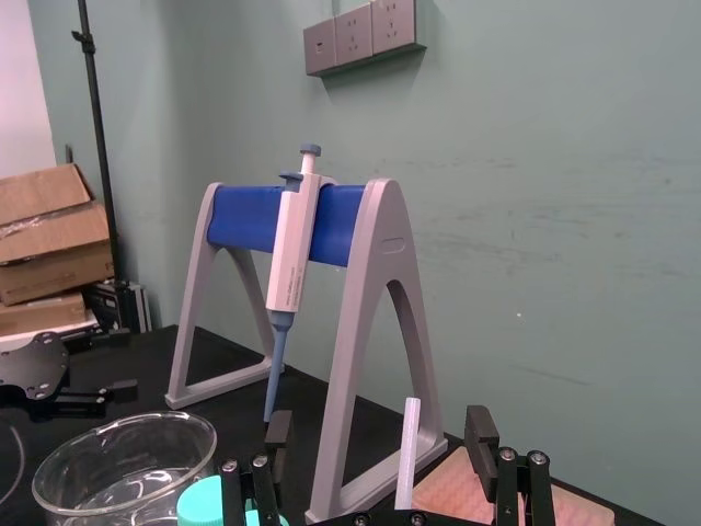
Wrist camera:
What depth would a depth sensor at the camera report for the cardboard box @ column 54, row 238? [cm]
The distance between the camera and the cardboard box @ column 54, row 238 comes out to 153.2 cm.
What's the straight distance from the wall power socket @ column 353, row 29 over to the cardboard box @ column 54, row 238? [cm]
Measured point to point, the wall power socket @ column 353, row 29 and the cardboard box @ column 54, row 238 are 136.4 cm apart.
